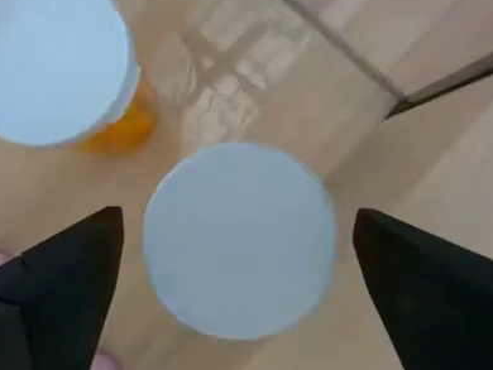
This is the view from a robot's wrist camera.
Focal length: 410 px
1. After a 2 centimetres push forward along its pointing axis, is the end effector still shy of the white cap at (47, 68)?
no
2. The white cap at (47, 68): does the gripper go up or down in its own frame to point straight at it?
up
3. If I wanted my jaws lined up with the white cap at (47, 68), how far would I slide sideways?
4.8 centimetres to the left
